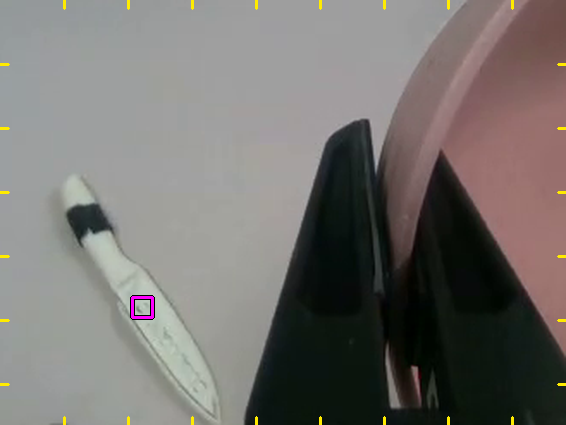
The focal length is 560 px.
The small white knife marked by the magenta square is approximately 27mm in width.
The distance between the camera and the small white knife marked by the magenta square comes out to 355mm.
